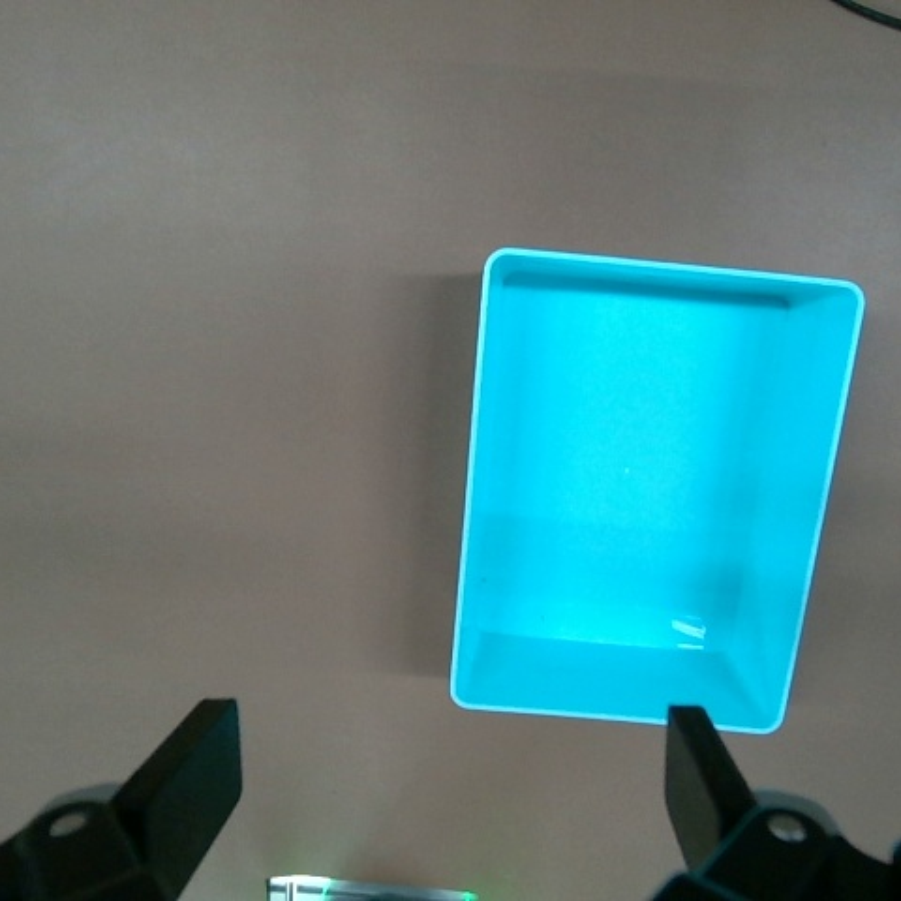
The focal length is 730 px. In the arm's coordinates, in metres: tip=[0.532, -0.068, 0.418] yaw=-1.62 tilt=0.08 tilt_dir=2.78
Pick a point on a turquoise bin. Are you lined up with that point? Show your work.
Turquoise bin: at (659, 402)
Spot straight below the gripper: (501, 431)
Gap right in the picture: about 0.119 m
Gap up in the picture: about 0.020 m
Picture right, in the arm's axes = (cos(yaw), sin(yaw)) = (cos(-1.62), sin(-1.62)) = (-0.049, -0.999)
Picture up, in the arm's axes = (-sin(yaw), cos(yaw)) = (0.999, -0.049)
Move = gap right * picture right + gap up * picture up = 0.119 * (-0.049, -0.999) + 0.020 * (0.999, -0.049) = (0.014, -0.120) m
New position = tip + move = (0.532, -0.068) + (0.014, -0.120) = (0.546, -0.188) m
Length of the move = sqrt(0.014^2 + (-0.120)^2) = 0.121 m
Lined up (within 0.02 m)? 0.121 >= 0.02, so no
